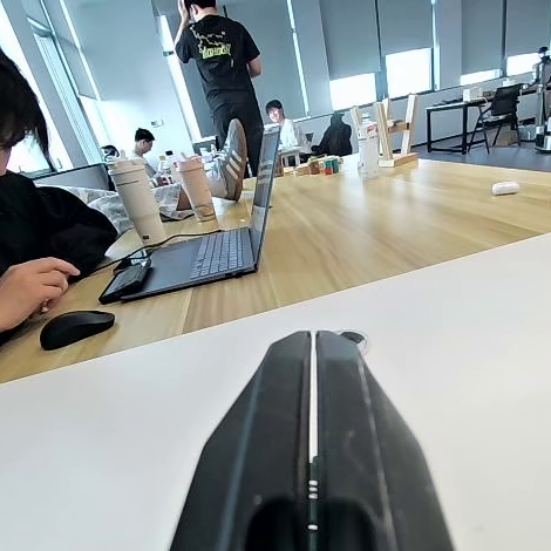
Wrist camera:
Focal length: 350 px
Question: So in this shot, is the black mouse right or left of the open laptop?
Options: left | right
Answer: left

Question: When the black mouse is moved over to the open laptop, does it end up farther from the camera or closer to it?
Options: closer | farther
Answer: farther

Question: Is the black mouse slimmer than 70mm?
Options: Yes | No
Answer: Yes

